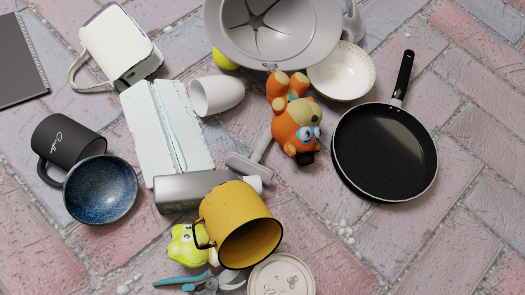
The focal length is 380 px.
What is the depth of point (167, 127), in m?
0.650
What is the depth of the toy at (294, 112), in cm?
69.3
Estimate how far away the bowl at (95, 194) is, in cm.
61.1
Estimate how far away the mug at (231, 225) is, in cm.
55.6
